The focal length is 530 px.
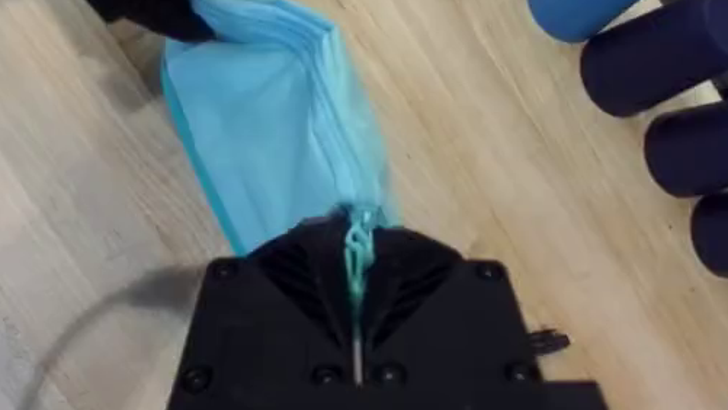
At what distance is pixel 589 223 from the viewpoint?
418mm

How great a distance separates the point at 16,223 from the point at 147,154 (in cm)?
8.2

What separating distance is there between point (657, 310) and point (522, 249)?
12.8 centimetres

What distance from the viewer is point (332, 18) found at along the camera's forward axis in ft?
1.234

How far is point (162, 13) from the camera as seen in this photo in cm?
24.0

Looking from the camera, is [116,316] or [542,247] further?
[542,247]

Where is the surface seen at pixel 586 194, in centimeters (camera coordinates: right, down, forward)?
(17.4, -0.9, 42.1)

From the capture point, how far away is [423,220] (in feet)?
1.243

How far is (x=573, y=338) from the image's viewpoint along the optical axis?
40.3 cm

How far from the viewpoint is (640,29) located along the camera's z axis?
0.387 metres

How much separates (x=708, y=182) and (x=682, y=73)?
0.095m

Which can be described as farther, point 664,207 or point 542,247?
point 664,207

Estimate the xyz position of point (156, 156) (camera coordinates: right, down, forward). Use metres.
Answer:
(-0.131, -0.031, 0.331)

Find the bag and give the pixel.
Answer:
[268, 111]

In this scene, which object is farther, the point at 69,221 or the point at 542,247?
the point at 542,247

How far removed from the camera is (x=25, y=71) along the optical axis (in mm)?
315

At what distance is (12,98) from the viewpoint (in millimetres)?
311

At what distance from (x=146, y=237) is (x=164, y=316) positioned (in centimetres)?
4.9
